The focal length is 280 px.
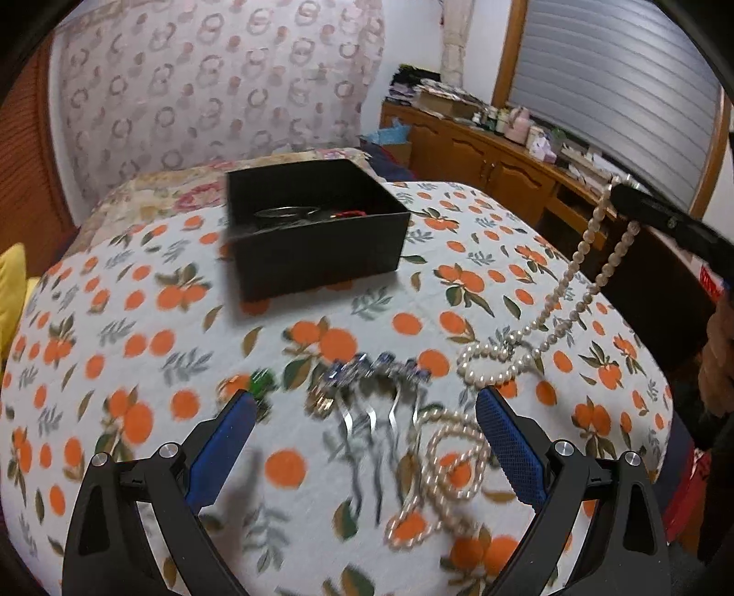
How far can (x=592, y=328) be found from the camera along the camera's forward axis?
0.751 feet

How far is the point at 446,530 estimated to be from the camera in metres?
0.108

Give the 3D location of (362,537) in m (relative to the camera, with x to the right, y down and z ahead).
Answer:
(-0.002, 0.108, 0.103)

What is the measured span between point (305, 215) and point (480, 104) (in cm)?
185.0

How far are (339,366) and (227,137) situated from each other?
6.674 ft

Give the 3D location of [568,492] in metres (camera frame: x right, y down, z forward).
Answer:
(0.051, 0.045, 0.046)

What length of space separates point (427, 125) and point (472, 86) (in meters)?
0.560

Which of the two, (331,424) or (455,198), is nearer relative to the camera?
(331,424)

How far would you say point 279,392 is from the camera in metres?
0.151

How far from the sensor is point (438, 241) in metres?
0.281

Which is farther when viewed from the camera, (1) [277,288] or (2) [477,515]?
(1) [277,288]

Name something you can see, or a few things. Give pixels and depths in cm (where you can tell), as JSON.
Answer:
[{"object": "bedspread", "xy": [137, 321], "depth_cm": 16.3}, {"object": "pearl necklace", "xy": [574, 270]}, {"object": "hair comb", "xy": [385, 370], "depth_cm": 15.5}]

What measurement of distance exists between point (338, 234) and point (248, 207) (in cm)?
13.0

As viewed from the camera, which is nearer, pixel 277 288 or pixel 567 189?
pixel 277 288

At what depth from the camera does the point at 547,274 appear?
0.918 feet

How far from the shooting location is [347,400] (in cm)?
15.4

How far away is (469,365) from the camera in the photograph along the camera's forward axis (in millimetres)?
181

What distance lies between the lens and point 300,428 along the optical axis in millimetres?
139
